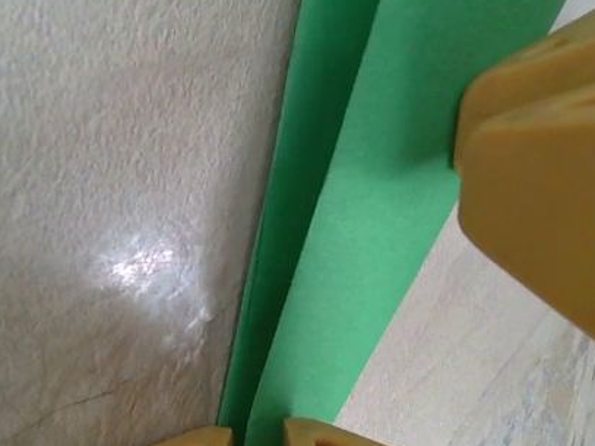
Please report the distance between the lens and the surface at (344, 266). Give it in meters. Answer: 0.091 meters.
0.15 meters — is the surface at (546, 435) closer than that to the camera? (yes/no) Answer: No.
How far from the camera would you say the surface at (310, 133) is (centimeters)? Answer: 8.6 centimeters.
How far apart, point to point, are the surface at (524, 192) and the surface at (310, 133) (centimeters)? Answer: 3.2 centimeters.
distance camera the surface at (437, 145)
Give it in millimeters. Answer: 91 millimeters.
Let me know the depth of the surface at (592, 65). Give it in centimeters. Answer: 8.0 centimeters.
